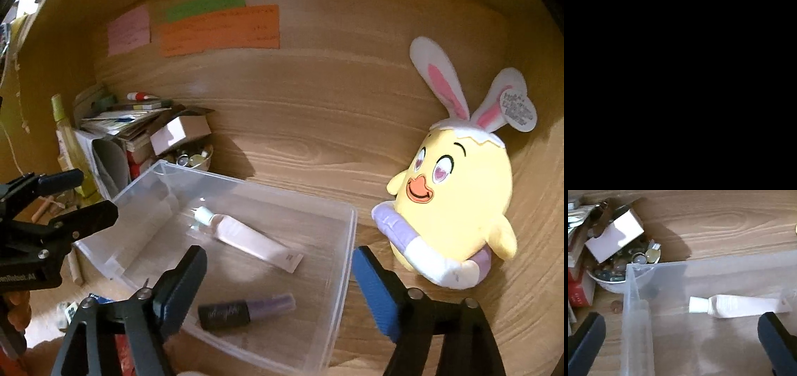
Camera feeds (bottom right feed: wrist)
[INFO] the point at 709,273 distance from viewpoint (mm): 257
[INFO] camera range to the white-capped pink tube at 737,306 (mm): 275
[INFO] distance camera to the point at 644,299 (mm): 274
[INFO] the point at 655,322 depth (from camera) (mm): 274
